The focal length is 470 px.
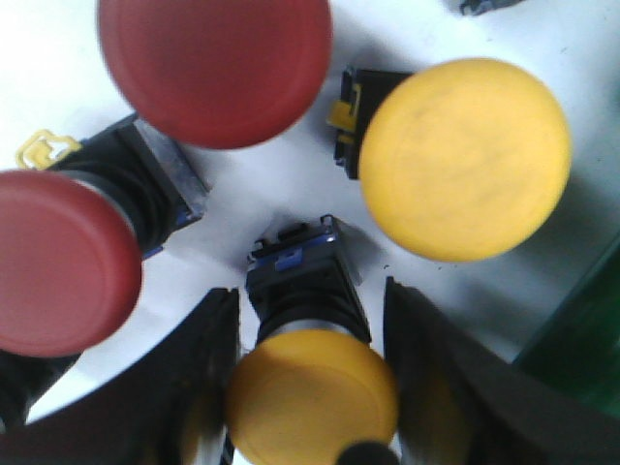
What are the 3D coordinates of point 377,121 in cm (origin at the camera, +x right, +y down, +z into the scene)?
(1.2, -1.6, 8.5)

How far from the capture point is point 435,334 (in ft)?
0.309

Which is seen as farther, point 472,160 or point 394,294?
point 394,294

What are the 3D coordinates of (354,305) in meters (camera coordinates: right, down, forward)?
(0.012, 0.027, 0.135)

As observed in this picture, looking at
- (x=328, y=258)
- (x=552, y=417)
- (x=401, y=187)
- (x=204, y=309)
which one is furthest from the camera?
(x=328, y=258)

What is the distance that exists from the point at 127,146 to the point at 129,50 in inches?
2.07

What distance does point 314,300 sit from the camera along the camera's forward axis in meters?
0.130

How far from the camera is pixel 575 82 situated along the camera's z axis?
15.7cm

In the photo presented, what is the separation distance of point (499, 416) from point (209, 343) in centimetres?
5.5

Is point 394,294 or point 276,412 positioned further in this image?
point 394,294

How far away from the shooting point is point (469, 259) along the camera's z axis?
9.3 centimetres

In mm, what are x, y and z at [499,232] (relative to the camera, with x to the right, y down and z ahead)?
(35, 4, 90)

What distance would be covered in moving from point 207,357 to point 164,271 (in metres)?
0.087

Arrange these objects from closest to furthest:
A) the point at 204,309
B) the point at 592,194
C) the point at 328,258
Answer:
the point at 204,309
the point at 328,258
the point at 592,194

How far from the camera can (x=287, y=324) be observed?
4.65 inches

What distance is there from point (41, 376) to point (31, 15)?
0.349 ft

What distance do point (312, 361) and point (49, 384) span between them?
0.302 ft

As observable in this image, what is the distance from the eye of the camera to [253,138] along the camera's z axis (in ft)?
0.272

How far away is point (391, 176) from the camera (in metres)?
0.085

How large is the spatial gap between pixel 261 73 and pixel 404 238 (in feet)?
0.132

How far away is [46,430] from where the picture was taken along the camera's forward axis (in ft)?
0.203

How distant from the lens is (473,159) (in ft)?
0.277

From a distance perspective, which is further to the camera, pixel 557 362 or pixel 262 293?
pixel 262 293
